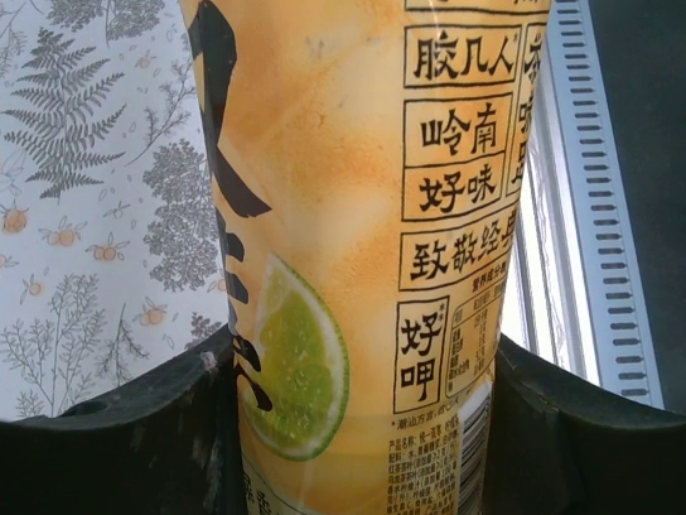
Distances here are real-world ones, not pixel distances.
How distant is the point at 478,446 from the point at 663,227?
342 millimetres

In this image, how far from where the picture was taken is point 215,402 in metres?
0.09

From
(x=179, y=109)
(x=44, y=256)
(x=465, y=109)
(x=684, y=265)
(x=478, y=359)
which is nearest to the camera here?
(x=465, y=109)

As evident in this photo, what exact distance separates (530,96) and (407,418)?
0.05 m

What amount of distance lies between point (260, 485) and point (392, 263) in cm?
5.6

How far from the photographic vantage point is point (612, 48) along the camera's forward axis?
396mm

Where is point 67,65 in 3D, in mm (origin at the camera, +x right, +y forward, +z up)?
(-229, 414, 160)

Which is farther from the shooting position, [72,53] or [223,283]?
[72,53]

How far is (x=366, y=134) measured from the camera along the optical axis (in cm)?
6.2

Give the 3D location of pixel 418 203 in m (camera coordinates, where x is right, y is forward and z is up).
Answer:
(0.010, 0.066, 0.007)

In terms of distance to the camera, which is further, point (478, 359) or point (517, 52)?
point (478, 359)

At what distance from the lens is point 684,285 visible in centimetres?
34.4

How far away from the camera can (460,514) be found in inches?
3.78

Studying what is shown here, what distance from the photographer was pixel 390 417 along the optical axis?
79mm

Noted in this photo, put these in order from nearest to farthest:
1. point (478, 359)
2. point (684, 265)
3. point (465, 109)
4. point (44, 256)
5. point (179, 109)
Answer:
1. point (465, 109)
2. point (478, 359)
3. point (684, 265)
4. point (44, 256)
5. point (179, 109)

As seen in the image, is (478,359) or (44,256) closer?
(478,359)

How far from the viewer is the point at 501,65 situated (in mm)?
64

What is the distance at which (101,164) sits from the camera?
0.39m

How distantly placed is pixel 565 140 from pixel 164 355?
339 mm

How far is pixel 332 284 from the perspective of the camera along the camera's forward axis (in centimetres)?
7.1

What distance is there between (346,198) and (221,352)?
2.18 inches

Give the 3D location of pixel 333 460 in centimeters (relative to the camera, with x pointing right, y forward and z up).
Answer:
(-0.2, 8.2, -3.4)

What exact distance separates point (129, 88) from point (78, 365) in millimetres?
220
